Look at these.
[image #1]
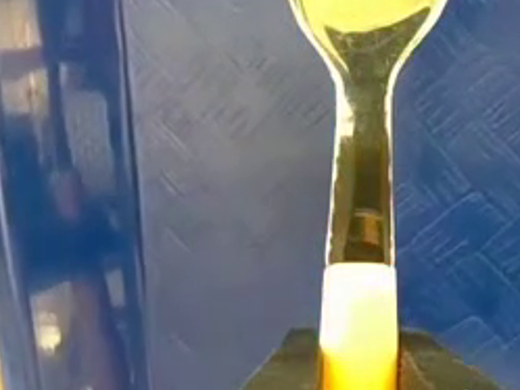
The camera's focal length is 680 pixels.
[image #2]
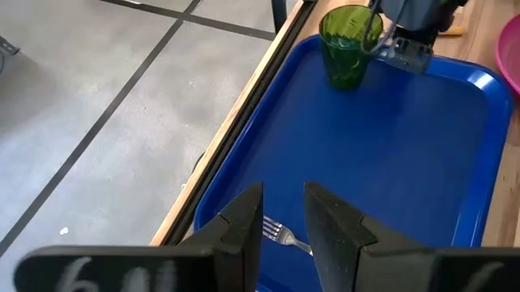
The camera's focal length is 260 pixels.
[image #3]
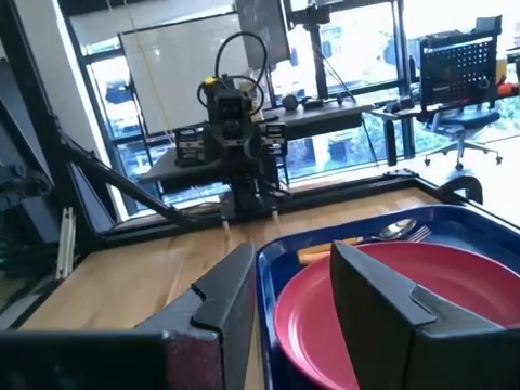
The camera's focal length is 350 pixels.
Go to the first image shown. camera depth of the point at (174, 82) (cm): 13.5
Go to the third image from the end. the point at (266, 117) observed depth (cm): 12.9
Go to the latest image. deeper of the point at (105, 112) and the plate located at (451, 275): point at (105, 112)
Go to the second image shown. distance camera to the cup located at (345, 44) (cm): 41.8
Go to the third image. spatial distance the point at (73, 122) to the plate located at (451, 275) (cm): 319.2
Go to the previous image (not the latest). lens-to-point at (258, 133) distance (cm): 46.1
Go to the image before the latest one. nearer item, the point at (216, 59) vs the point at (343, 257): point at (343, 257)
